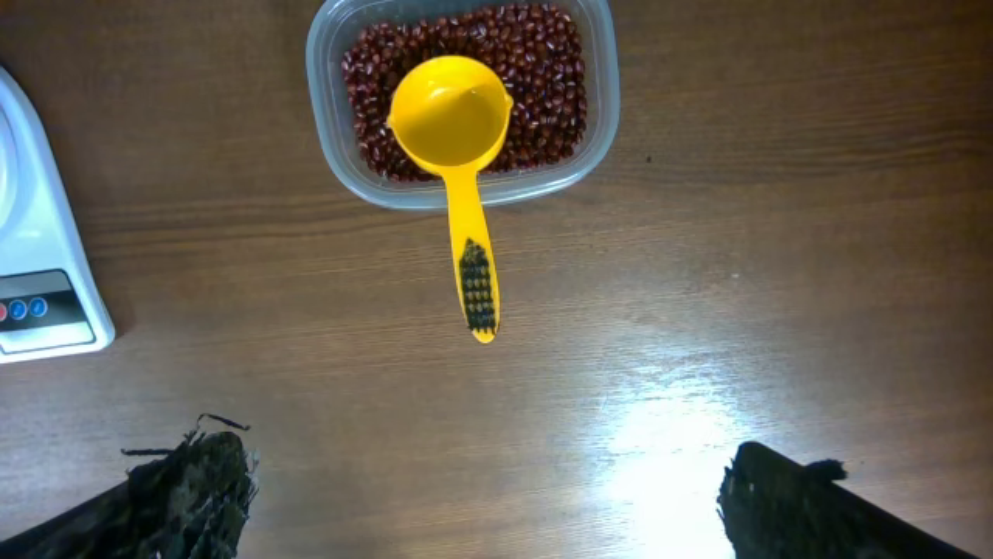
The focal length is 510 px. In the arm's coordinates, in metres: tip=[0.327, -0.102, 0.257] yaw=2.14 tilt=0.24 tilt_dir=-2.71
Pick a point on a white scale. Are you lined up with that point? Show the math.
White scale: pixel (53, 311)
Where the gripper would land: (482, 284)
Error right in the image ≈ -0.294 m
Error up in the image ≈ -0.038 m
Image right, in the arm's axes = (cos(yaw), sin(yaw)) = (cos(2.14), sin(2.14)) = (-0.539, 0.842)
Image up, in the arm's axes = (-sin(yaw), cos(yaw)) = (-0.842, -0.539)
Move = error right * image right + error up * image up = -0.294 * (-0.539, 0.842) + (-0.038) * (-0.842, -0.539) = (0.190, -0.227) m
New position = tip + move = (0.327, -0.102) + (0.190, -0.227) = (0.517, -0.329) m
Distance to move = sqrt(0.190^2 + (-0.227)^2) = 0.296 m
Lined up (within 0.02 m)? 0.296 >= 0.02, so no
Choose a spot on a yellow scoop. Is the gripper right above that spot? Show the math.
Yellow scoop: pixel (450, 111)
Where the gripper would land: (482, 284)
Error right in the image ≈ -0.018 m
Error up in the image ≈ 0.090 m
Image right, in the arm's axes = (cos(yaw), sin(yaw)) = (cos(2.14), sin(2.14)) = (-0.539, 0.842)
Image up, in the arm's axes = (-sin(yaw), cos(yaw)) = (-0.842, -0.539)
Move = error right * image right + error up * image up = -0.018 * (-0.539, 0.842) + 0.090 * (-0.842, -0.539) = (-0.066, -0.064) m
New position = tip + move = (0.327, -0.102) + (-0.066, -0.064) = (0.261, -0.166) m
Distance to move = sqrt((-0.066)^2 + (-0.064)^2) = 0.092 m
Lined up (within 0.02 m)? 0.092 >= 0.02, so no
